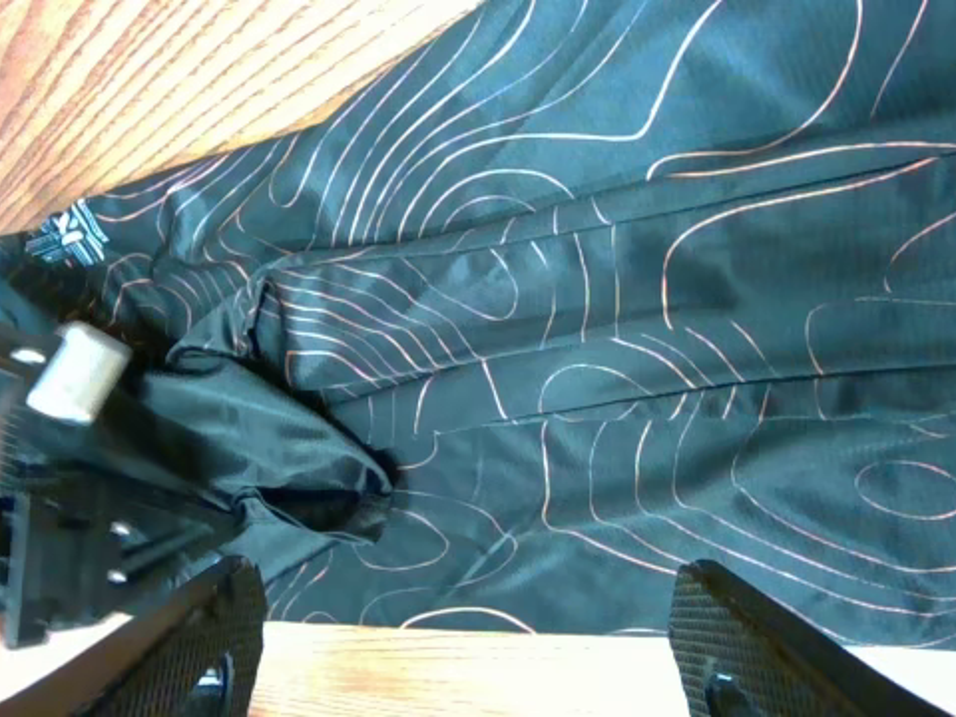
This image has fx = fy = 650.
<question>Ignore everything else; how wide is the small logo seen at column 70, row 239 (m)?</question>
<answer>0.026 m</answer>
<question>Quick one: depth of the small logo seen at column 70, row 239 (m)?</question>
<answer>0.323 m</answer>
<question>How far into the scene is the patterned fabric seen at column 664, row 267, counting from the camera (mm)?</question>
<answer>200 mm</answer>
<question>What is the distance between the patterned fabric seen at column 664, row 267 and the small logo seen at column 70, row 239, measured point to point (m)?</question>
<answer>0.290 m</answer>
